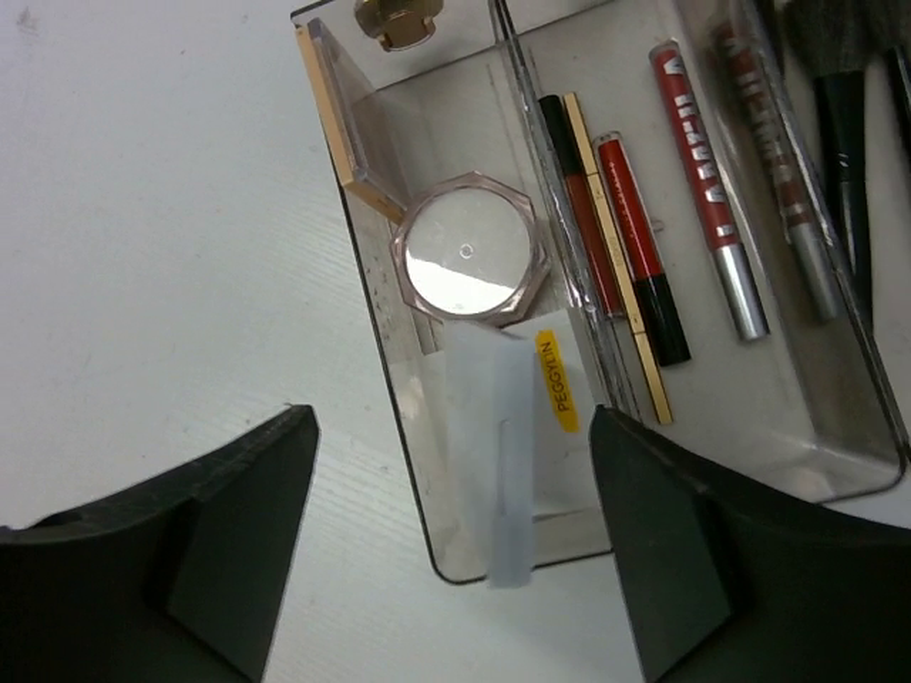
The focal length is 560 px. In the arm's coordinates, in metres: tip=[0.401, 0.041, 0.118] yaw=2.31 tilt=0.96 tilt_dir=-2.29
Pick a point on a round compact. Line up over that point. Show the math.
Round compact: at (470, 256)
Where the gripper would land: (493, 406)
Error right in the picture: about -0.006 m
Error up in the picture: about 0.062 m
Picture right, in the arm's axes = (cos(yaw), sin(yaw)) = (cos(2.31), sin(2.31)) = (-0.674, 0.739)
Picture up, in the arm's axes = (-sin(yaw), cos(yaw)) = (-0.739, -0.674)
Move = error right * picture right + error up * picture up = -0.006 * (-0.674, 0.739) + 0.062 * (-0.739, -0.674) = (-0.042, -0.046) m
Target = tip + move = (0.401, 0.041) + (-0.042, -0.046) = (0.359, -0.005) m
Length of the move = sqrt((-0.042)^2 + (-0.046)^2) = 0.062 m
Already lined up (within 0.02 m)? 0.062 >= 0.02, so no
